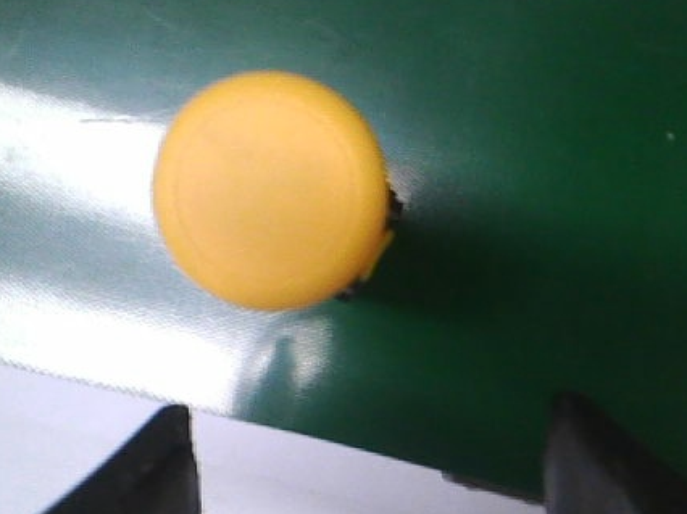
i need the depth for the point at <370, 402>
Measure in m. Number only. 0.201
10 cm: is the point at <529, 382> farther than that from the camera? Yes
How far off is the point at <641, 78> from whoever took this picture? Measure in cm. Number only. 19.8
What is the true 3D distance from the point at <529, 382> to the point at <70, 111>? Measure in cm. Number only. 13.4
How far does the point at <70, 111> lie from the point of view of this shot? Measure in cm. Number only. 20.2
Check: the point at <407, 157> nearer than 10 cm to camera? No
